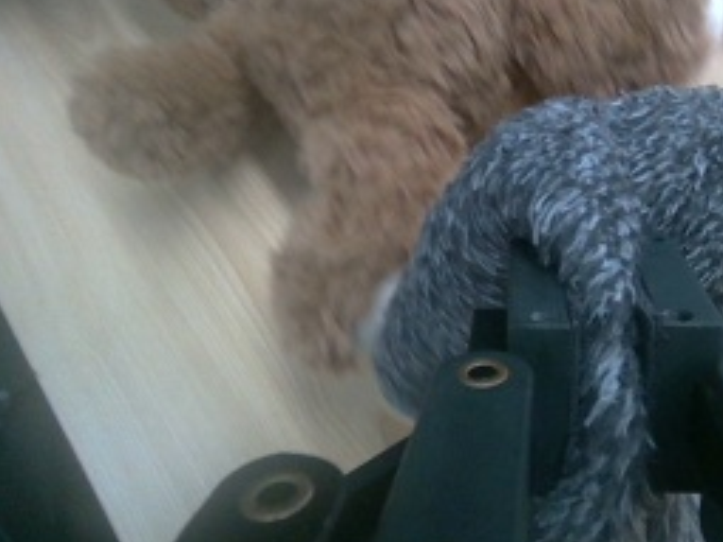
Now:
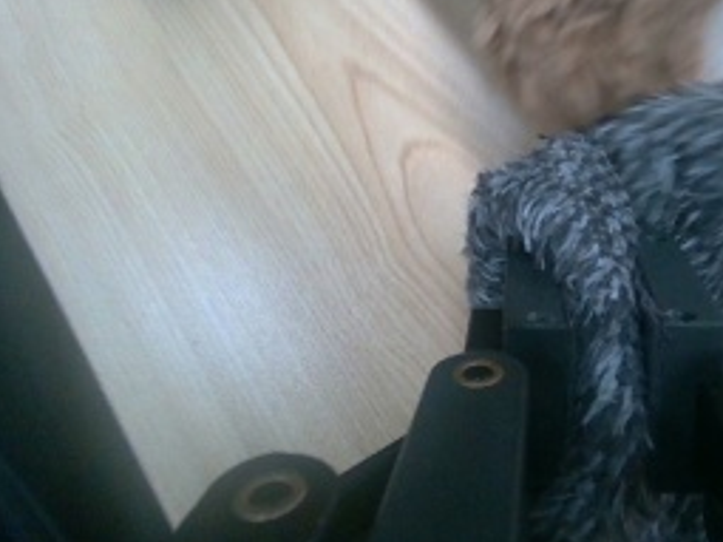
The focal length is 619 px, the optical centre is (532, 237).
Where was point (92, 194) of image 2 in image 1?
[105, 380]
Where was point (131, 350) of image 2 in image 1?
[129, 485]
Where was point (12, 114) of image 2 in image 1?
[49, 327]
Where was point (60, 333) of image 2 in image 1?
[77, 477]
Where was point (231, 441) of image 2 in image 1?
hidden
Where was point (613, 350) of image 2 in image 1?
moved
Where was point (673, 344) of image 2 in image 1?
on the gripper
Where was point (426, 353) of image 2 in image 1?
hidden
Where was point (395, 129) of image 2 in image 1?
hidden
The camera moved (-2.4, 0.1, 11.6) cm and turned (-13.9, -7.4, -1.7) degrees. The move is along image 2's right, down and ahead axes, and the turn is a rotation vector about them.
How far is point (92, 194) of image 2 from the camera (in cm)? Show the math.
Match in image 1: (105, 380)
Lens distortion: small
Without the rotation = (105, 380) rotated by (13.9, 7.4, 1.7) degrees = (220, 212)
Parallax in x = 220 - 92 = 128 px
Pixels from centre = 220 - 532 = -312 px
Depth = (focal length * move right - pixels from centre * move ahead) / parallax = (619 * (-2.4) - (-312) * 11.6) / 128 = (-1485.6 - (-3619.2)) / 128 = 2133.6 / 128 = 16.7 cm
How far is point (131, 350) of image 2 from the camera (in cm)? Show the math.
Match in image 1: (129, 485)
Lens distortion: small
Without the rotation = (129, 485) rotated by (13.9, 7.4, 1.7) degrees = (250, 303)
Parallax in x = 250 - 131 = 119 px
Pixels from centre = 250 - 532 = -282 px
Depth = (focal length * move right - pixels from centre * move ahead) / parallax = (619 * (-2.4) - (-282) * 11.6) / 119 = (-1485.6 - (-3271.2)) / 119 = 1785.6 / 119 = 15.0 cm
